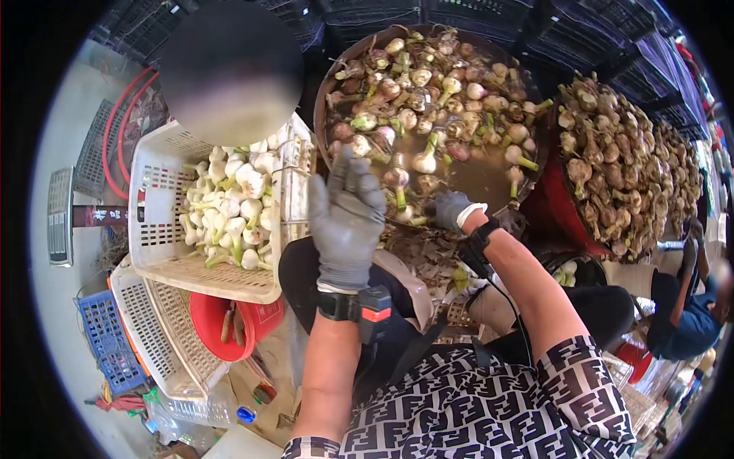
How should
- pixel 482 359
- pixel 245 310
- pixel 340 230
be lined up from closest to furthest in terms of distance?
pixel 340 230 < pixel 482 359 < pixel 245 310

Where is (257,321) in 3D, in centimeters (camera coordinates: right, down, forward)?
(-35.5, 24.5, 53.4)

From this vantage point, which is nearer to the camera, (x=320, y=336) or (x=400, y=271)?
(x=320, y=336)

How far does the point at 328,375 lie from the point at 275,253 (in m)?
0.191

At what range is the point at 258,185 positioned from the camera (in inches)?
15.92

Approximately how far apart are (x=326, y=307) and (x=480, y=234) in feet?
0.804

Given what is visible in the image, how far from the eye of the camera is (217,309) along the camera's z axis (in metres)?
0.572

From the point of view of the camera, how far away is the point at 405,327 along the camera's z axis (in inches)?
15.71

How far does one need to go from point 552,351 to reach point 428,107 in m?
0.526

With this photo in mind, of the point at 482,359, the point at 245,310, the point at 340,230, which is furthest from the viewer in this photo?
the point at 245,310

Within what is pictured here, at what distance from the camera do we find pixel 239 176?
16.46 inches

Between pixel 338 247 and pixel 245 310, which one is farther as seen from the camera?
pixel 245 310

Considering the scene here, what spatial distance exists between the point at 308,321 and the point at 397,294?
0.569ft

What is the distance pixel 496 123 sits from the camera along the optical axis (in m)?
0.511

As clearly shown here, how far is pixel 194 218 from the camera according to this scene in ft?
1.655

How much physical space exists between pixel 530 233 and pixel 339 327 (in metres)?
0.895

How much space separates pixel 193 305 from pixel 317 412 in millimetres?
573

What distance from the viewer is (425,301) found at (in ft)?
1.765

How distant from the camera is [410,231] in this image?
0.616 m

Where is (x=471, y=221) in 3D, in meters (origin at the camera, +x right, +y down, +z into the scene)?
(0.136, -0.016, 0.367)

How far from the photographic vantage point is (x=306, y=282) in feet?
0.900

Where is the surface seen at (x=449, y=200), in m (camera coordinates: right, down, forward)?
(0.117, -0.058, 0.439)
